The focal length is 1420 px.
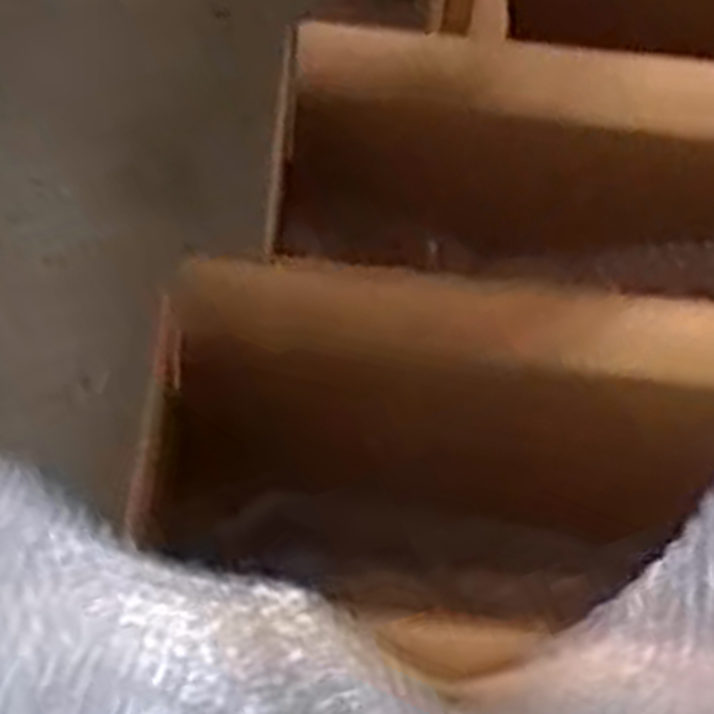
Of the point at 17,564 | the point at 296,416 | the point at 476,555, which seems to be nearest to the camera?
the point at 17,564

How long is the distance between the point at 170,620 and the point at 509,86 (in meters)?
0.392

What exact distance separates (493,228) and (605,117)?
0.297 ft

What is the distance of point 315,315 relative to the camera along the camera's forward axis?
64.7 cm

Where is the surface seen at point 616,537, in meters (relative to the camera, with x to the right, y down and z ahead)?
(0.138, 0.096, 0.750)

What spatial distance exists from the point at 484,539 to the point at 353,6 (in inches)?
20.43

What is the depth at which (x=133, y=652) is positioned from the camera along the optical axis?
1.575ft

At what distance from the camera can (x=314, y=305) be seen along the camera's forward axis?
25.27 inches

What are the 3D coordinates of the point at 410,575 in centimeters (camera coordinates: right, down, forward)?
(3.0, 12.1, 78.3)

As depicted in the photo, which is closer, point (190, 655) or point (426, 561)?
point (190, 655)

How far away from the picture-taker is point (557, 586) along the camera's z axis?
2.569 ft

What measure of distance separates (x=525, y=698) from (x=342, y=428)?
0.206 meters

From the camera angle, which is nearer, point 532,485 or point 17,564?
point 17,564

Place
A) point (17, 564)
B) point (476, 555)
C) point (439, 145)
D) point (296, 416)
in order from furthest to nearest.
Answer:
point (439, 145) > point (476, 555) > point (296, 416) > point (17, 564)

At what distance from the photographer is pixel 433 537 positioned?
0.762 meters

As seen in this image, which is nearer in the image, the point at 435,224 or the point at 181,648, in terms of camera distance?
the point at 181,648

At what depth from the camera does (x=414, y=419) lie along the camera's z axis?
69.9cm

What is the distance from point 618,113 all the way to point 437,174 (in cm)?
12.0

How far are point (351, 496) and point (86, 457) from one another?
200mm

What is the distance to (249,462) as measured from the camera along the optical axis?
2.329 ft

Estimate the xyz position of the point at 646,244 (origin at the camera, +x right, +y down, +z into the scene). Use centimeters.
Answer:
(17.1, -6.6, 85.1)

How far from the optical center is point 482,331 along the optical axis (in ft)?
2.156

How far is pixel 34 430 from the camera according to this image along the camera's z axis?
33.03 inches
